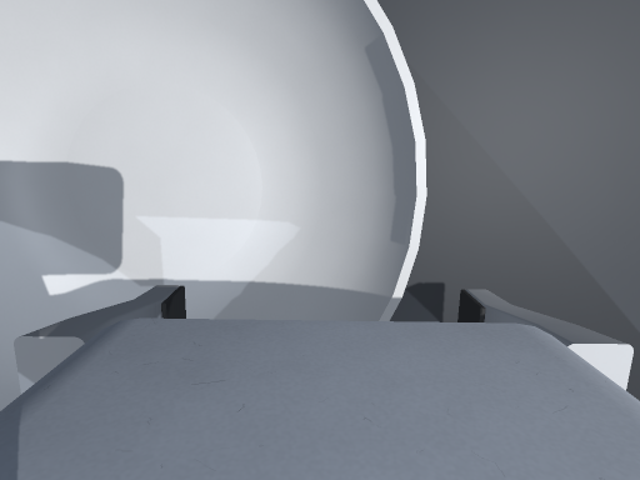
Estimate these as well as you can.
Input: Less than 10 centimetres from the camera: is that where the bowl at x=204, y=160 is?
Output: Nope
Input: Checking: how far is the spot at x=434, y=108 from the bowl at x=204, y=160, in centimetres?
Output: 9.3 centimetres
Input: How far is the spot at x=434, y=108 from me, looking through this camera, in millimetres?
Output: 154 millimetres
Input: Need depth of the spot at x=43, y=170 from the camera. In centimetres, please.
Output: 15.4 centimetres
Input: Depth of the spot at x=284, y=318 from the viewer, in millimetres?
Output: 153 millimetres
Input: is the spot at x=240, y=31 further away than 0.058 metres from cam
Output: Yep
